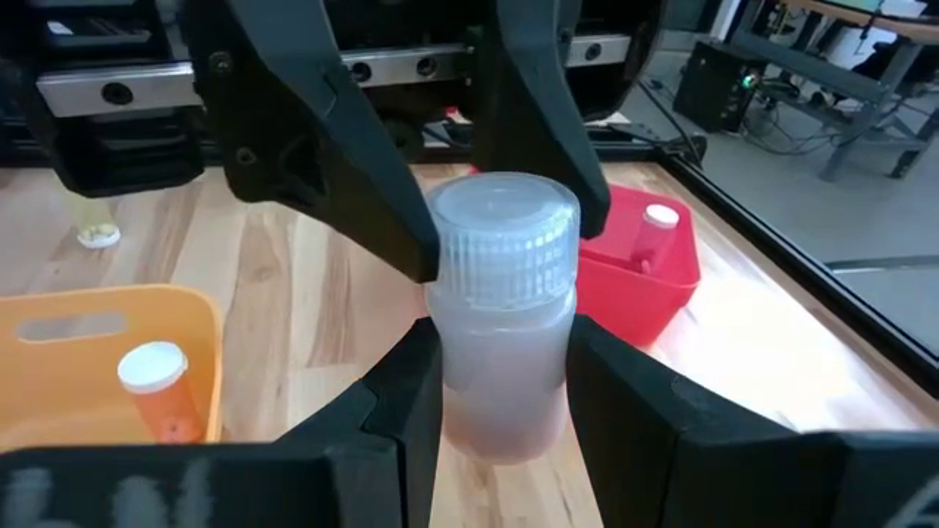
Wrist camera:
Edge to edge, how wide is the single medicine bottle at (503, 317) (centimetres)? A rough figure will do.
3 centimeters
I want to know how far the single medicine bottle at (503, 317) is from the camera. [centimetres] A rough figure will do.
9 centimeters
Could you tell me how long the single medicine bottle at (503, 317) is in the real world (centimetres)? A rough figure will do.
6 centimeters
